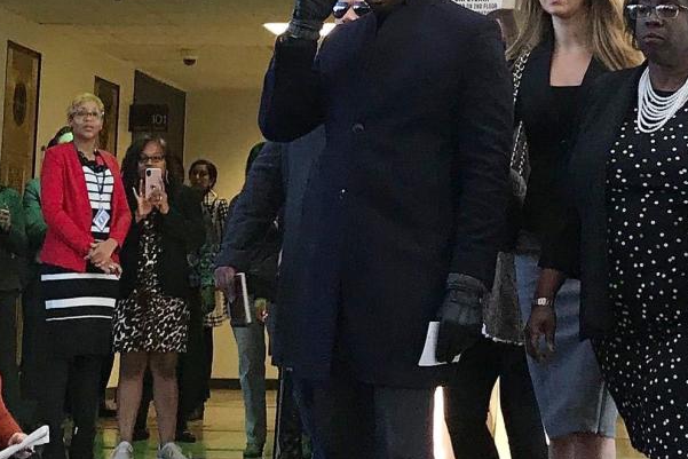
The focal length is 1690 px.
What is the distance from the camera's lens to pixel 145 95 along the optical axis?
15.1 metres

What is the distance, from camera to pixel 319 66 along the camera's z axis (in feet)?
12.4

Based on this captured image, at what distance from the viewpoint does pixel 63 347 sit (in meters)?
7.96

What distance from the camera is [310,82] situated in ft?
12.1

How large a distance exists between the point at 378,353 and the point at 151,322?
16.1 ft

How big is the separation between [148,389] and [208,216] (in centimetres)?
222

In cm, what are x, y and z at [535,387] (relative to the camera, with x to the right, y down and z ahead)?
(43, 36, 388)

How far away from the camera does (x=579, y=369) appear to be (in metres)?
3.76

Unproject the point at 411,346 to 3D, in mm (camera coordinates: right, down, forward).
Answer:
(138, 240, 3494)

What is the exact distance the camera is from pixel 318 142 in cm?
441

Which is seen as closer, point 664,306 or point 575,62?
point 664,306

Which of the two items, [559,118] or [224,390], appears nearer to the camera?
[559,118]

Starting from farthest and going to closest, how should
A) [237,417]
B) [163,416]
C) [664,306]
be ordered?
[237,417] → [163,416] → [664,306]

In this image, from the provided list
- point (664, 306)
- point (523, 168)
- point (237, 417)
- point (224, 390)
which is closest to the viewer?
point (664, 306)

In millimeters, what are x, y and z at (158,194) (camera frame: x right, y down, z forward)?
(-934, -180, 8506)

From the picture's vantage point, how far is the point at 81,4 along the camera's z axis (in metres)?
11.3

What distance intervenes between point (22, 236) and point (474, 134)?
18.1 feet

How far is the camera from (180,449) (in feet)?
30.0

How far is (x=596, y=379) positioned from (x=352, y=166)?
72cm

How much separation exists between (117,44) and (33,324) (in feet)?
16.8

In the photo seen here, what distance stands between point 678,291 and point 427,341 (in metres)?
0.51

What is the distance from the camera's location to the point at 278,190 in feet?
14.9

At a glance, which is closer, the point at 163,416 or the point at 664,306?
the point at 664,306
